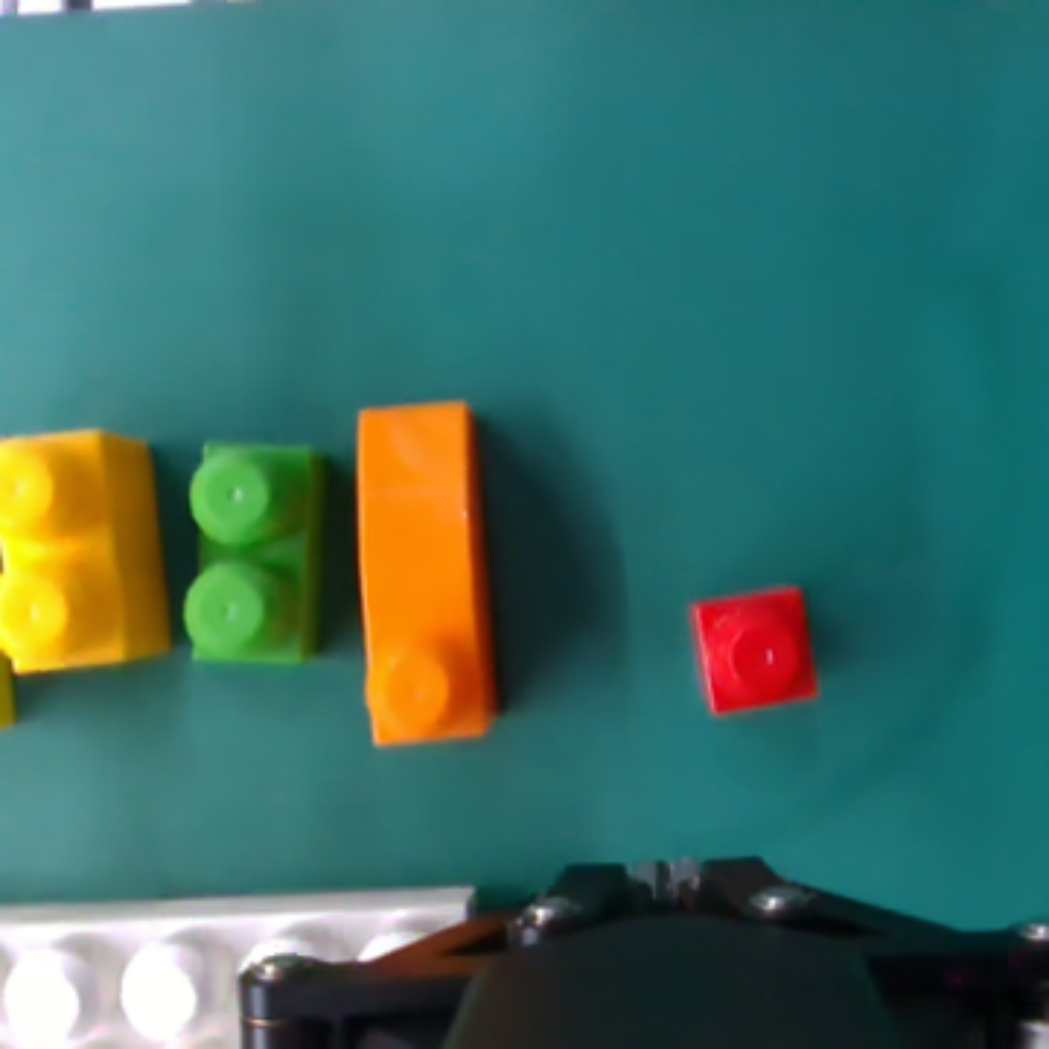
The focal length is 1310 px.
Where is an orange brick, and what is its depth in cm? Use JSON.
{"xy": [421, 505], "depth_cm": 37.6}
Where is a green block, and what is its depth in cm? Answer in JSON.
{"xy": [257, 482], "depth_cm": 36.7}
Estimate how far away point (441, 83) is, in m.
0.41
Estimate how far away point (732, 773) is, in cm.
41.2
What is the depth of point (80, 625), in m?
0.35
